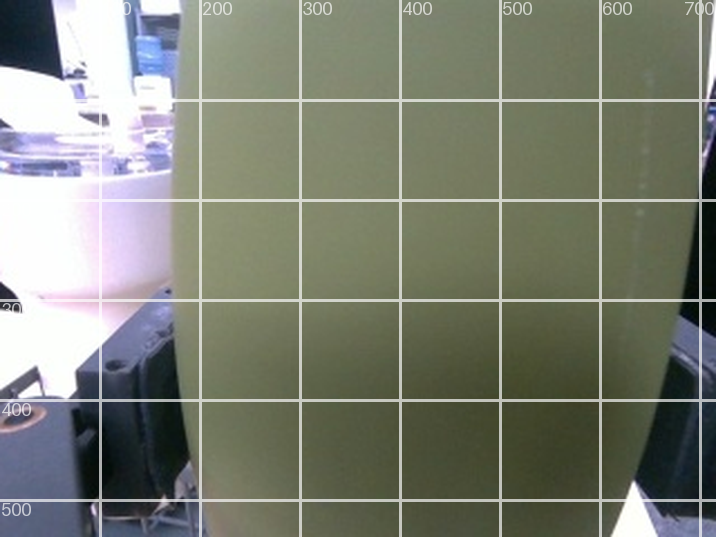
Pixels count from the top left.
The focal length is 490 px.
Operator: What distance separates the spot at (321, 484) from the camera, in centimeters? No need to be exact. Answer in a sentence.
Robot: The spot at (321, 484) lies at roughly 6 centimetres from the camera.
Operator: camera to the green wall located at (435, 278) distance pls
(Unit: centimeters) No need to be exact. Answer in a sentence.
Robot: In camera coordinates, the green wall located at (435, 278) has a depth of 5 centimetres.
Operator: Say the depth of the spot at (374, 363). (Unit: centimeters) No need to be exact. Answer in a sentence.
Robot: The spot at (374, 363) has a depth from the camera of 6 centimetres.
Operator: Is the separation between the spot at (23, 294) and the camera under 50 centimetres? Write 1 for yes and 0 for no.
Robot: 1
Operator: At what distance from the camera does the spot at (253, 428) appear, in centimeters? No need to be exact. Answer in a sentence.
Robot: The z-distance from the camera to the spot at (253, 428) is 6 centimetres.
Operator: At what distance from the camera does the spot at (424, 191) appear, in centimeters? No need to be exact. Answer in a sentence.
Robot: The spot at (424, 191) is at a depth of 5 centimetres.
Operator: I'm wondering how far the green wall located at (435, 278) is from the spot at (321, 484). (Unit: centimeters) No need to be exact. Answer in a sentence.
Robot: A string stretched from the spot at (321, 484) to the green wall located at (435, 278) would measure 3 centimetres.
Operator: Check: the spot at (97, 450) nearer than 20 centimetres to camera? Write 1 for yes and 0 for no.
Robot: 1
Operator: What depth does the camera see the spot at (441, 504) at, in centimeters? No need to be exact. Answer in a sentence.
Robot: Relative to the camera, the spot at (441, 504) sits at a depth of 6 centimetres.
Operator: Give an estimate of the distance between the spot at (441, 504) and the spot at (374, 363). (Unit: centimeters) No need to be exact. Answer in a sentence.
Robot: The direct distance between the spot at (441, 504) and the spot at (374, 363) works out to 2 centimetres.
